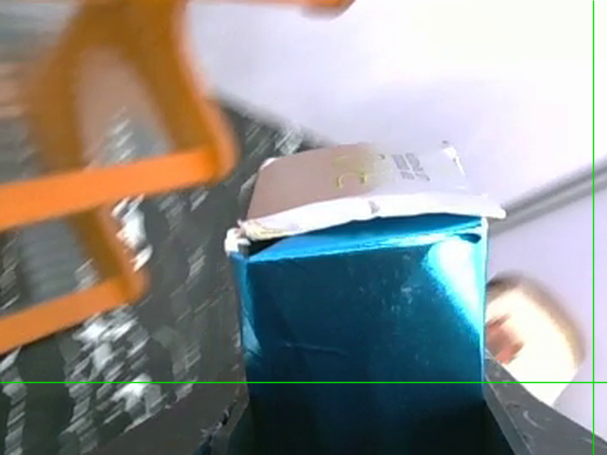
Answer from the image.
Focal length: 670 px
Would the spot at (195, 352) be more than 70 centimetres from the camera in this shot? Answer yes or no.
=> No
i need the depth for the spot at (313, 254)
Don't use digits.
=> Nine centimetres
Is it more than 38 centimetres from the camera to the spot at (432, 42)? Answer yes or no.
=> Yes
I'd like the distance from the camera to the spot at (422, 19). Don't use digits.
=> Sixty-four centimetres
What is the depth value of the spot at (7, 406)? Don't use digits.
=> Forty-five centimetres
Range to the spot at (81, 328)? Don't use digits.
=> Fifty-one centimetres
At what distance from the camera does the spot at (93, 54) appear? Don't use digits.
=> Forty-eight centimetres
